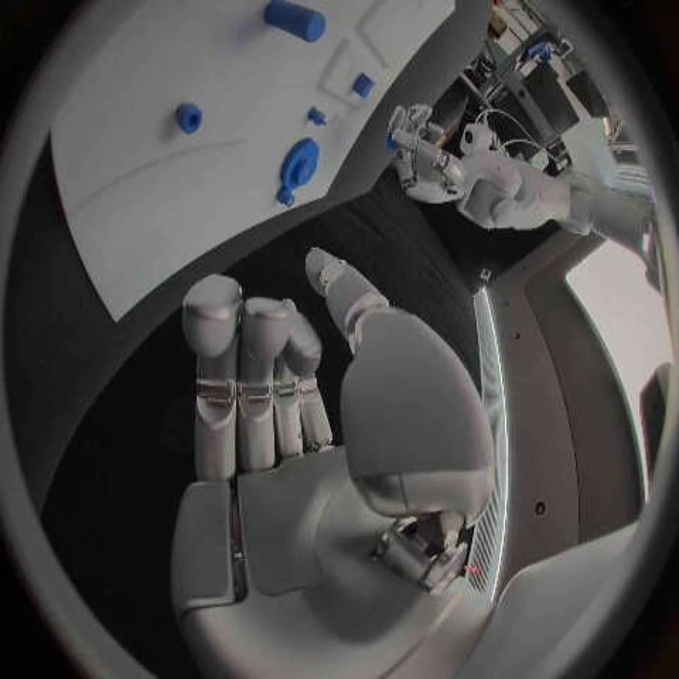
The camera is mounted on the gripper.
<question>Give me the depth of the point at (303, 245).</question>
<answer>0.943 metres</answer>
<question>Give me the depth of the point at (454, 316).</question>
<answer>1.747 metres</answer>
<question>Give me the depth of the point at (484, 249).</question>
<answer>1.992 metres</answer>
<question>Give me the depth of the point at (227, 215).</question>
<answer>0.173 metres</answer>
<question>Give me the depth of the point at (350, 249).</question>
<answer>1.128 metres</answer>
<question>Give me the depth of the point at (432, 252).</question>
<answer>1.893 metres</answer>
